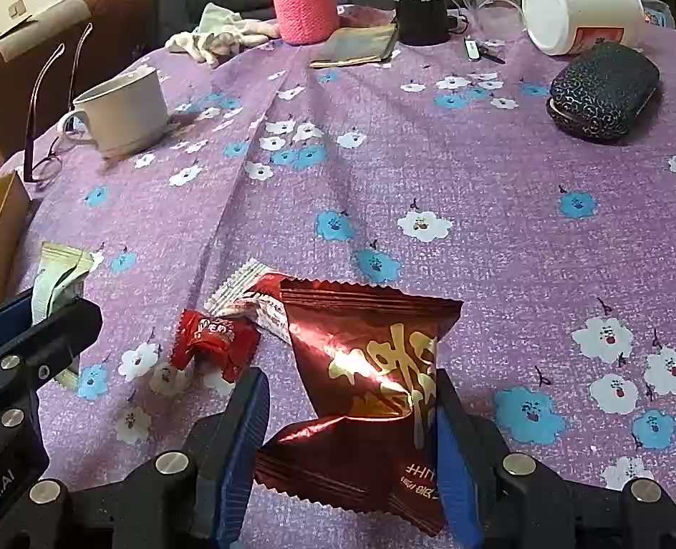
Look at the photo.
Question: Which is the more distant of the point at <485, 81> and the point at <461, 505>? Answer in a sentence.
Answer: Out of the point at <485, 81> and the point at <461, 505>, the one further from the camera is the point at <485, 81>.

Question: Length of the straight line joining the point at <236, 11> and the point at <276, 497>? I need it in centimetres. Answer in a sentence.
Answer: Taking depth into account, the point at <236, 11> and the point at <276, 497> are 158.4 cm apart.

Question: Range to the point at <276, 497>? I need it in centimetres. Answer in a sentence.
Answer: The depth of the point at <276, 497> is 14.3 cm.

Question: Order the point at <369, 11> and the point at <236, 11> by distance to the camera: which is closest? Answer in a sentence.
Answer: Of the point at <236, 11> and the point at <369, 11>, the one nearer the lens is the point at <369, 11>.

Question: Tell me how far into the scene the point at <480, 537> sits, measured from the camera. I need it in centimetres. Answer in a sentence.
Answer: From the look of it, the point at <480, 537> is 6.4 cm from the camera.

Question: What's the as-the-crow-flies distance from the point at <369, 11> to the point at <485, 81>? I need it in centimetres. Answer in a sentence.
Answer: The vector from the point at <369, 11> to the point at <485, 81> has a length of 27.4 cm.

Question: Measure how far the point at <461, 505> and the point at <480, 537> are from each other. I need it in centimetres. Answer in a sentence.
Answer: A straight line from the point at <461, 505> to the point at <480, 537> would be 1.2 cm long.

Question: Is the camera more than 70 cm away from the point at <26, 76>?
Answer: yep

